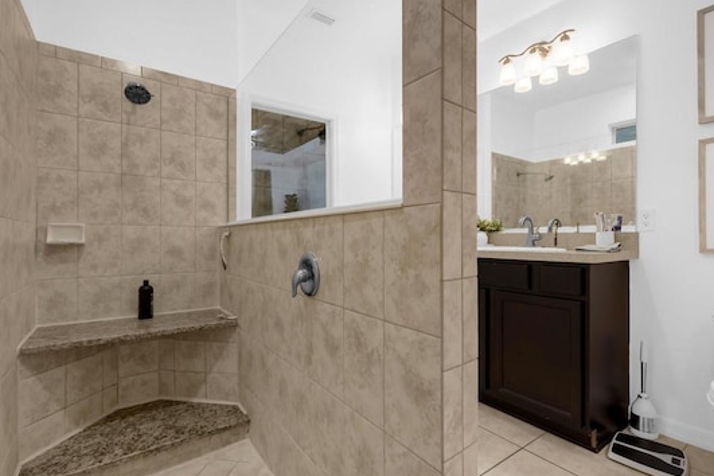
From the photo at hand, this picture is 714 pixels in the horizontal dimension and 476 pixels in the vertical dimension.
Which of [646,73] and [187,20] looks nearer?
[646,73]

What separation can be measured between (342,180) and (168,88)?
48.0 inches

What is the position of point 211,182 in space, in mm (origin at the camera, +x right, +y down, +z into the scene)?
(-947, -364, 2273)

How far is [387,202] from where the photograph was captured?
3.06 feet

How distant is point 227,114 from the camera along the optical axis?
232 centimetres

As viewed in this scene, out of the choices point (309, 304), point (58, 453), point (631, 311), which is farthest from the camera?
point (631, 311)

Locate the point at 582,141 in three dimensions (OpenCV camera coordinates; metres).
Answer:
(1.38, -0.59, 2.14)

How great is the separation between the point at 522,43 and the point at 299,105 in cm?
163

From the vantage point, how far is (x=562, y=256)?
5.45ft

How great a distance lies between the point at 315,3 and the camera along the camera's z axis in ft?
6.90

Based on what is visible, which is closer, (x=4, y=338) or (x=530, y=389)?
(x=4, y=338)

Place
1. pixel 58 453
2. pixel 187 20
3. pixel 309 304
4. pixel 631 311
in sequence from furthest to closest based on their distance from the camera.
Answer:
pixel 187 20, pixel 631 311, pixel 58 453, pixel 309 304

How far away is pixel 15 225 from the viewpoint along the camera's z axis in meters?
1.46

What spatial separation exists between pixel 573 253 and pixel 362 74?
1.78 m

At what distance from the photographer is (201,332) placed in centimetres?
210

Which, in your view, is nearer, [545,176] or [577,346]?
[577,346]

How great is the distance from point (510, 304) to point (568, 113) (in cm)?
130

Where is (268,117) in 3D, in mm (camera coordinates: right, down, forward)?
(-618, -838, 2425)

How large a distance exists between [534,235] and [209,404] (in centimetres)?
229

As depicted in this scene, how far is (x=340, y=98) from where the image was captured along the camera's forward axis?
269cm

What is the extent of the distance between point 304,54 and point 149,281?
1764 millimetres

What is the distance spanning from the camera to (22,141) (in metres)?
1.56

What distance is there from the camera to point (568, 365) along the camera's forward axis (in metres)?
1.67
